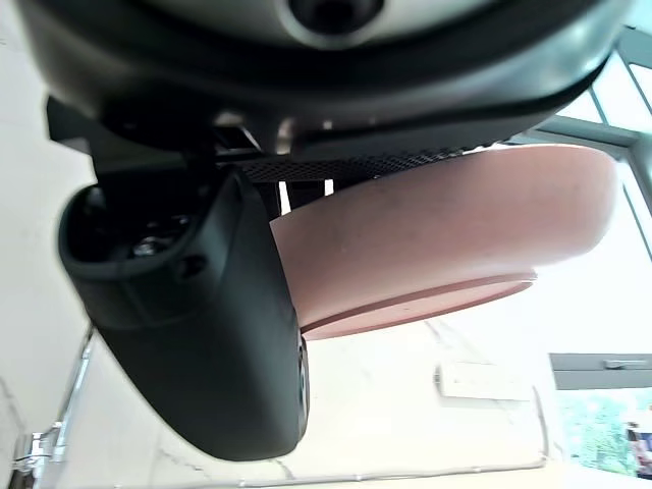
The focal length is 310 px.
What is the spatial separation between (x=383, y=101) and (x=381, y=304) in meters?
0.067

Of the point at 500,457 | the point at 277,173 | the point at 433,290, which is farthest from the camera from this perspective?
the point at 500,457

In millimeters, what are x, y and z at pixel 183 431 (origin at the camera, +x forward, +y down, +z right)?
(64, 38, -31)

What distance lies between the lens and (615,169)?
89mm

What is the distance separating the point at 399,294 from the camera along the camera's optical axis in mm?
99

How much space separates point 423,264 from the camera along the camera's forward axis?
92mm

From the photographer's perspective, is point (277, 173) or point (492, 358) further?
point (492, 358)

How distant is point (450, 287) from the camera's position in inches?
3.99

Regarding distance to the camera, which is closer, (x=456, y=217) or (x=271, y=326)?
(x=271, y=326)

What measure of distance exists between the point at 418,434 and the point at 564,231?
68.6 cm

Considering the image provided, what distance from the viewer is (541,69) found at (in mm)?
49

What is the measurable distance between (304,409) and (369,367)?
61.8cm

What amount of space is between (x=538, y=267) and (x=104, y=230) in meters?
0.112

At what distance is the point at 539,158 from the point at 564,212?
0.057 feet

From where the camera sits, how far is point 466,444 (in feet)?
2.164

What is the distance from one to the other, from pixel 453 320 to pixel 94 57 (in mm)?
812

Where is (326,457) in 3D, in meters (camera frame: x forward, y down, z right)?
(0.591, 0.396, -0.013)

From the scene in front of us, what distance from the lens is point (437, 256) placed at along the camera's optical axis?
91 millimetres

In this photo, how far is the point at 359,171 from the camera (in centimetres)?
8.4

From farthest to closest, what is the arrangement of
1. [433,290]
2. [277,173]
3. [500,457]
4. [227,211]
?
[500,457]
[433,290]
[277,173]
[227,211]

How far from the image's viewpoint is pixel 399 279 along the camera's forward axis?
0.308 ft

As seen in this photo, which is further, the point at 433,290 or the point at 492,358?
the point at 492,358

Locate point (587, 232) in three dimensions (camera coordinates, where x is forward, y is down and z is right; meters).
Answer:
(0.089, -0.005, 0.074)
